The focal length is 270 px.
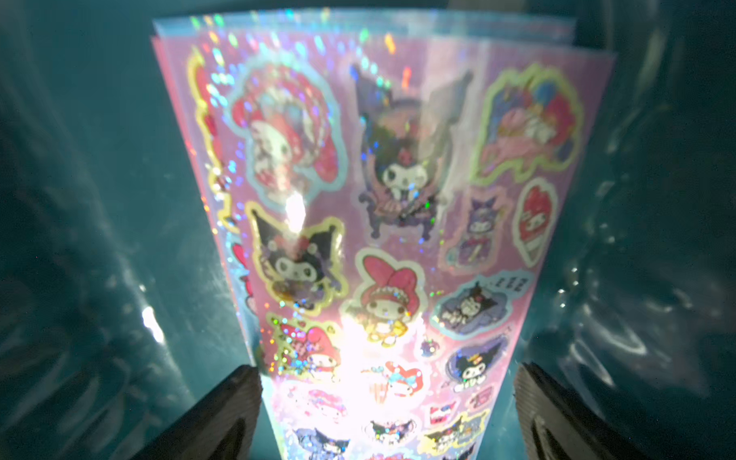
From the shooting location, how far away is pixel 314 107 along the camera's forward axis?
5.5cm

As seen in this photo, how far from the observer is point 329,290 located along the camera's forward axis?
74mm

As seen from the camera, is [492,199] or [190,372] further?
[190,372]

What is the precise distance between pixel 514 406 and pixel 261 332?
0.342 feet

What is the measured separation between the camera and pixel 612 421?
0.082 m

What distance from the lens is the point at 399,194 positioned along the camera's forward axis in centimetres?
6.1

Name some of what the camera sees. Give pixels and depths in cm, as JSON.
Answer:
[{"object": "top sheet", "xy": [386, 193], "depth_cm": 6.1}]

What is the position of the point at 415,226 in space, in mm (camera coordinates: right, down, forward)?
(11, -1, 64)

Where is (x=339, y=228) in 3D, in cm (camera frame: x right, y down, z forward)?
(-0.7, 0.0, 6.6)

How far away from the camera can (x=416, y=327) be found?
79 millimetres

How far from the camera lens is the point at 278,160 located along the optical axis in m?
0.060

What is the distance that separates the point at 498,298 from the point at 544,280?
0.019 m

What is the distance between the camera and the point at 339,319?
0.258 feet

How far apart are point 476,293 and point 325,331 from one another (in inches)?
1.76

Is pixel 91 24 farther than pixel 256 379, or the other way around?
pixel 256 379

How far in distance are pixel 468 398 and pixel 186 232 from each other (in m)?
0.104

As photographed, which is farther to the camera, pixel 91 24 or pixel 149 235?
pixel 149 235

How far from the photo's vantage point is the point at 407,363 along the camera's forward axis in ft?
0.281
